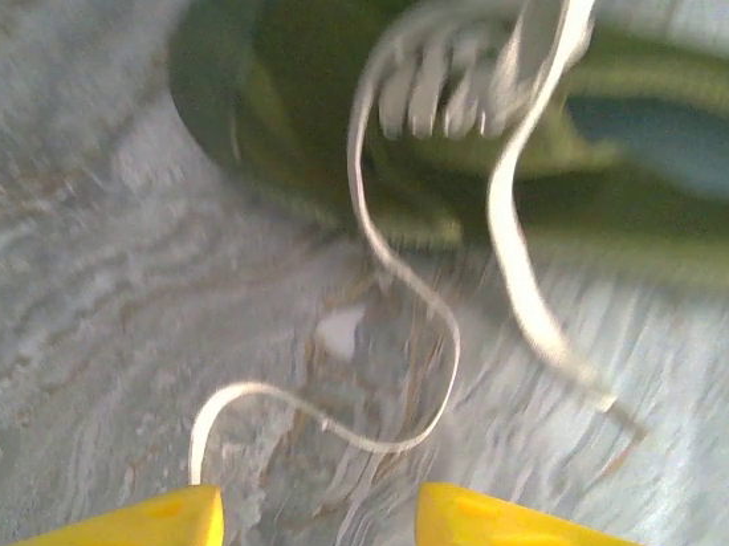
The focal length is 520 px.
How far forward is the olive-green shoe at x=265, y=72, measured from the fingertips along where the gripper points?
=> About 14.8 cm.
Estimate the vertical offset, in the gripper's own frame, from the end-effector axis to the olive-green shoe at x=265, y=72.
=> 7.1 cm up.
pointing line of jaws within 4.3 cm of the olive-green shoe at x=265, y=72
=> No.
